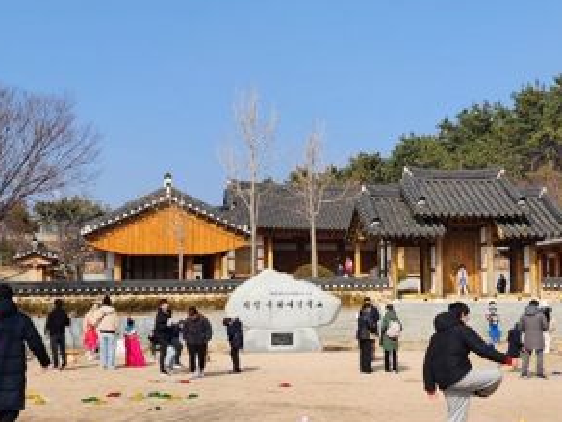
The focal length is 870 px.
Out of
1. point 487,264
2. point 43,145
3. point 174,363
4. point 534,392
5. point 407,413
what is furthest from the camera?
point 487,264

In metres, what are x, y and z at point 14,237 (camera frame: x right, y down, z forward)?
(-19.74, 2.04, 66.81)

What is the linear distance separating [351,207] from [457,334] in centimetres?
3816

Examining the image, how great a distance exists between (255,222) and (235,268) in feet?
31.1

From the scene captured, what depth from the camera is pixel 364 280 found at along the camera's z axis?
3642 centimetres

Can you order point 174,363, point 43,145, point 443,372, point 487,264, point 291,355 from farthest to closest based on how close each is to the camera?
point 487,264, point 43,145, point 291,355, point 174,363, point 443,372

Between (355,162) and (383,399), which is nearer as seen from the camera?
(383,399)

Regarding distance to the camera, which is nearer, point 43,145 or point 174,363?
point 174,363

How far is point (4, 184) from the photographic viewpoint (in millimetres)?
28772

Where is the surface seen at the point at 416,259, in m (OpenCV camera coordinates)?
(7.24, 2.56, 45.97)

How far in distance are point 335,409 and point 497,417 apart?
2381mm

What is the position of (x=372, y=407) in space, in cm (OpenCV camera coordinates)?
(140, 298, 1315)

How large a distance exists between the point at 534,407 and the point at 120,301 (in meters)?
21.6

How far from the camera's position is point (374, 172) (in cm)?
7021

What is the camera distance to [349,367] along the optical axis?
20106mm

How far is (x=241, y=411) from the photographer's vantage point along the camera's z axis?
41.9ft

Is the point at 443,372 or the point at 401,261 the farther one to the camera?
the point at 401,261

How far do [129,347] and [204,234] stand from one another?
2127cm

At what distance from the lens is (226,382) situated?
17121 mm

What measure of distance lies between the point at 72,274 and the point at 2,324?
155 ft

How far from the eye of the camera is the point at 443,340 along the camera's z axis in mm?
8686

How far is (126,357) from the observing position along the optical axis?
21.4 meters

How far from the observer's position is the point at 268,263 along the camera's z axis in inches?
1802
